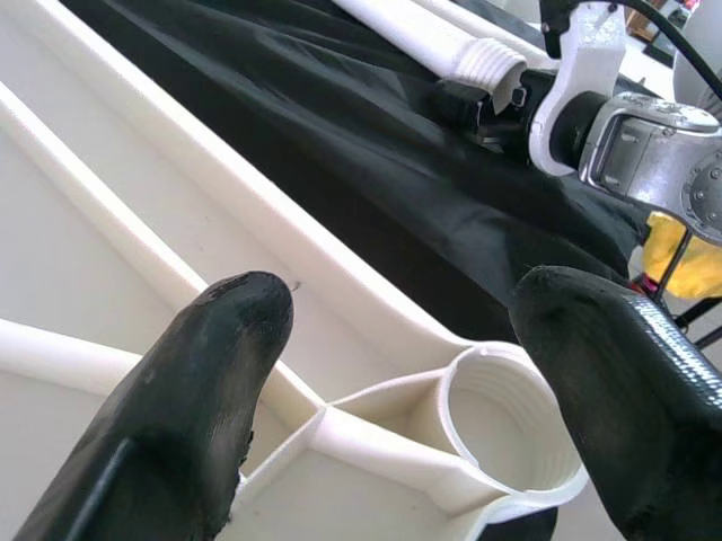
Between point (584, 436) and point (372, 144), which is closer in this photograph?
point (584, 436)

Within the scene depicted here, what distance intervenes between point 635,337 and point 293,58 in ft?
1.058

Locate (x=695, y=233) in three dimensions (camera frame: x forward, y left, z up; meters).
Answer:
(0.248, -0.181, 0.020)

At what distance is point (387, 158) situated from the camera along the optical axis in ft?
0.963

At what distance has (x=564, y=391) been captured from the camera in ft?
0.261

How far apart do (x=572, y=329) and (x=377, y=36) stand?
15.13 inches

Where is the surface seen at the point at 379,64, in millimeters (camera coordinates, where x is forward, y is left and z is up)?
(366, -12, 165)

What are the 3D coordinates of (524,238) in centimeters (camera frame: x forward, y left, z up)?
(28.0, -9.8, 2.0)

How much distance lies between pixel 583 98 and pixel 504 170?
65 mm

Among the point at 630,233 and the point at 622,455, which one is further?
the point at 630,233

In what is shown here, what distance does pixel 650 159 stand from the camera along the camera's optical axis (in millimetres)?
249

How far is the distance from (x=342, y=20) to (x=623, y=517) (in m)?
0.422

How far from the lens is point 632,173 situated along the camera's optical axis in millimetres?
257

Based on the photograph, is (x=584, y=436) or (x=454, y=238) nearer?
(x=584, y=436)

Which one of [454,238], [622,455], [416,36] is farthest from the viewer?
[416,36]

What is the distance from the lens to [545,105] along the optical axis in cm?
28.1

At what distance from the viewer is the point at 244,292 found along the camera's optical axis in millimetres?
83

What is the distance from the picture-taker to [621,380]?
6.6cm

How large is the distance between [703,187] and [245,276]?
0.828ft

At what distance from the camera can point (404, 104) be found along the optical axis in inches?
13.12

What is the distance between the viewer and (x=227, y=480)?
0.070 meters

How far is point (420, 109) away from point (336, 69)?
0.225 feet

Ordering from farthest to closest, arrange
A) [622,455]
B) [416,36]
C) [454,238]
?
[416,36] → [454,238] → [622,455]
